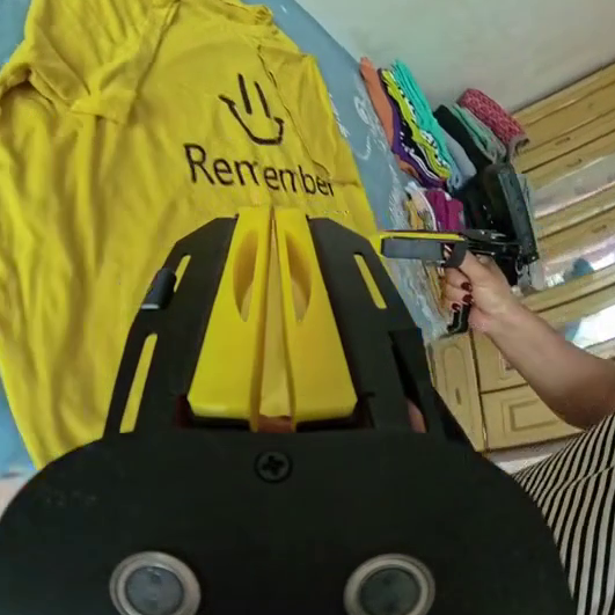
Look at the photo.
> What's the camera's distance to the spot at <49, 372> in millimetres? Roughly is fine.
209 mm
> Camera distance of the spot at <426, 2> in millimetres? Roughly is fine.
875 mm
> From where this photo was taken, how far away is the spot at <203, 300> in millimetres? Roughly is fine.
84 mm
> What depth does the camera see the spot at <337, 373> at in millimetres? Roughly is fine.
76 mm
